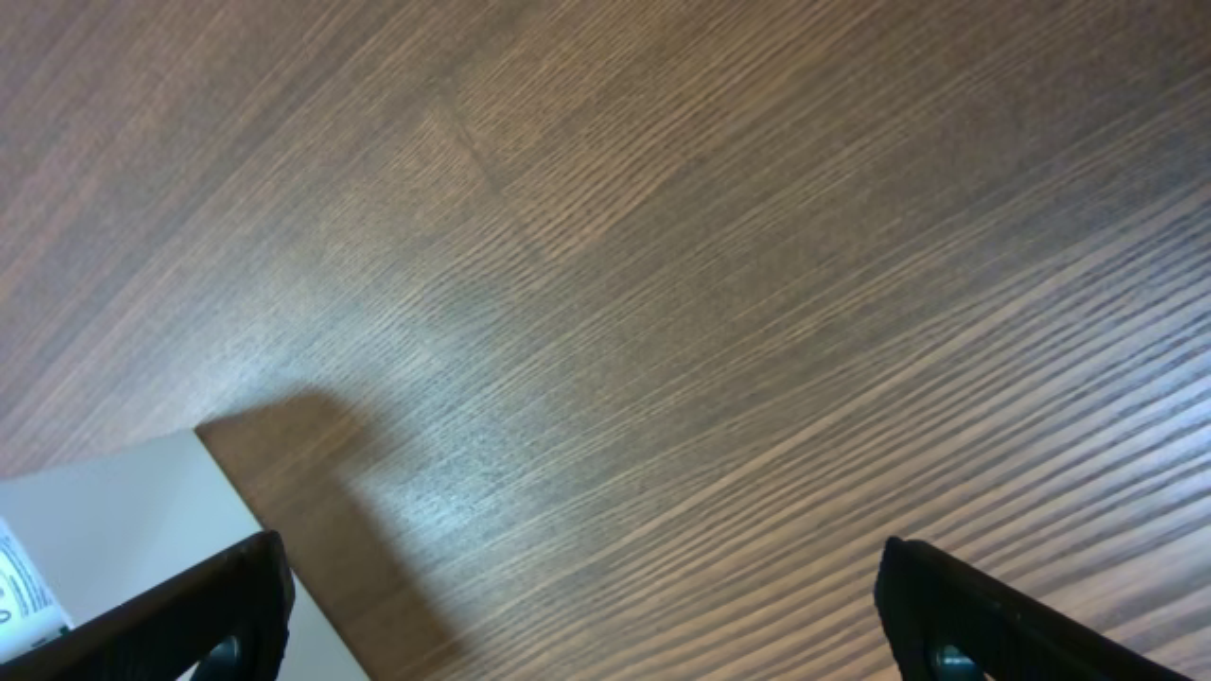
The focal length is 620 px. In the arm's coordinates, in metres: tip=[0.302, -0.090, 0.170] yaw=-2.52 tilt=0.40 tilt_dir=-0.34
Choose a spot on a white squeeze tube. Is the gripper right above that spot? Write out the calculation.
White squeeze tube: pixel (35, 625)
Spot straight below the gripper: (700, 378)
Gap right in the picture: about -0.272 m
Gap up in the picture: about -0.105 m
Picture right, in the arm's axes = (cos(yaw), sin(yaw)) = (cos(-2.52), sin(-2.52)) = (-0.813, -0.582)
Picture up, in the arm's axes = (-sin(yaw), cos(yaw)) = (0.582, -0.813)
Move = gap right * picture right + gap up * picture up = -0.272 * (-0.813, -0.582) + (-0.105) * (0.582, -0.813) = (0.160, 0.244) m
Target = tip + move = (0.302, -0.090) + (0.160, 0.244) = (0.462, 0.154) m
Length of the move = sqrt(0.160^2 + 0.244^2) = 0.292 m
Lined up (within 0.02 m)? 0.292 >= 0.02, so no
